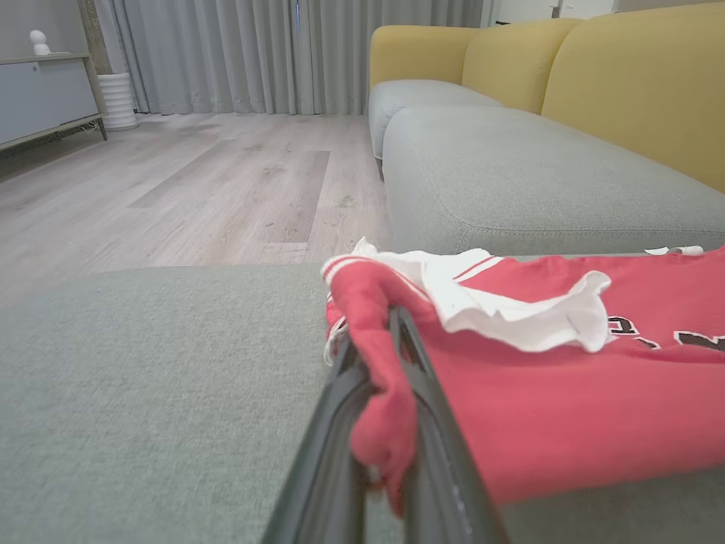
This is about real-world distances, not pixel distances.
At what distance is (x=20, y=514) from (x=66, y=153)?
2.65 metres

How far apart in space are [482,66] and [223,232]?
1703 mm

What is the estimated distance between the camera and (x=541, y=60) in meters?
1.40

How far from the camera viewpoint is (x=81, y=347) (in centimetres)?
24.3

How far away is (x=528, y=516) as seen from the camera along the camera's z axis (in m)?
0.14

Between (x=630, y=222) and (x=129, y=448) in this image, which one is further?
(x=630, y=222)

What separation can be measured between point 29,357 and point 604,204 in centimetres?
66.0

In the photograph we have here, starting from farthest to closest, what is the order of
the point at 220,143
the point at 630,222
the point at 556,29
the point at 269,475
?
the point at 220,143
the point at 556,29
the point at 630,222
the point at 269,475

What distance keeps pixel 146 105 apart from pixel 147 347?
3.86 m

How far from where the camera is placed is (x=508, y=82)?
1.67 metres

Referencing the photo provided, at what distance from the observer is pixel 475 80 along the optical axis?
2.15 m

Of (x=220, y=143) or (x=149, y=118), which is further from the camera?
(x=149, y=118)

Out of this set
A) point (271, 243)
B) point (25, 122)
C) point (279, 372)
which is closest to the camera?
point (279, 372)

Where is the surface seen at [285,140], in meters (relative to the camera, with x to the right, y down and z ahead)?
(-0.500, -0.854, 2.450)

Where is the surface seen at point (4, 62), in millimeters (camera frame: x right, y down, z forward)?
(-1608, -944, 1669)

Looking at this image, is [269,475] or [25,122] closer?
[269,475]

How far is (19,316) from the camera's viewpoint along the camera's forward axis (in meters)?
0.29

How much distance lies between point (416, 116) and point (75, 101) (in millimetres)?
2105

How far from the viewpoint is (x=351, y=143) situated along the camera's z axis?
238.6 centimetres

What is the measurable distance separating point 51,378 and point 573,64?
1525mm

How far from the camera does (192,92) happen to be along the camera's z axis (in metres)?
3.30

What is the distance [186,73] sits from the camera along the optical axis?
126.95 inches

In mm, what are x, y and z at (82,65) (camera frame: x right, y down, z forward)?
(-1630, -1206, 2198)
